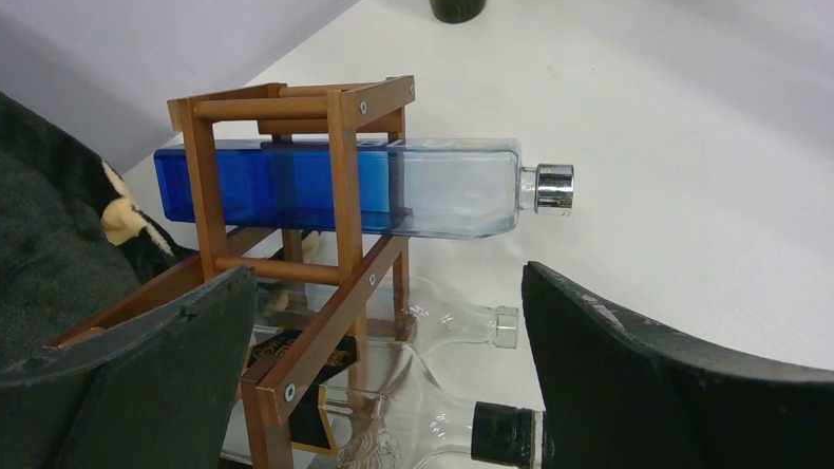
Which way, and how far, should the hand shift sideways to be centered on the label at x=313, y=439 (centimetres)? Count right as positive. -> -4.1
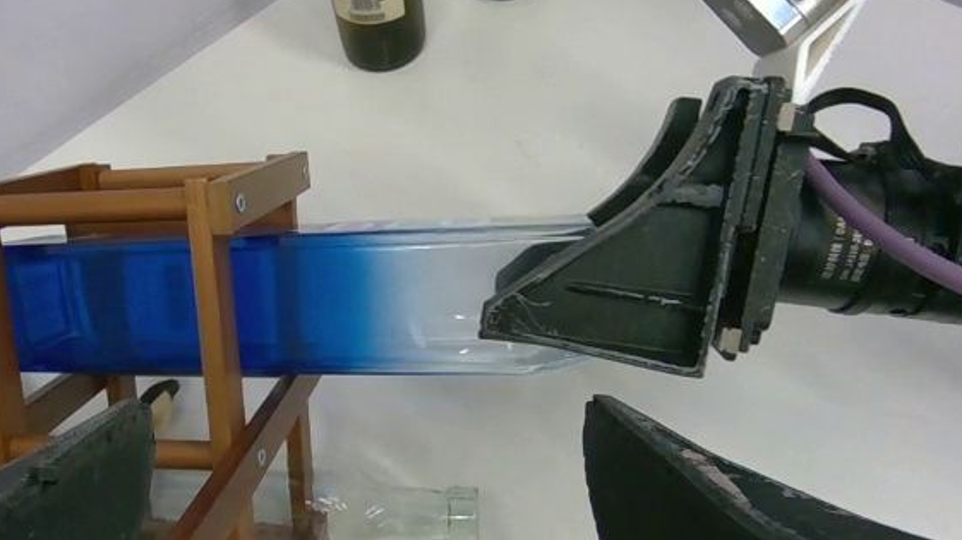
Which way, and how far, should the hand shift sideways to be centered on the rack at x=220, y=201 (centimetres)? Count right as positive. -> -5.5
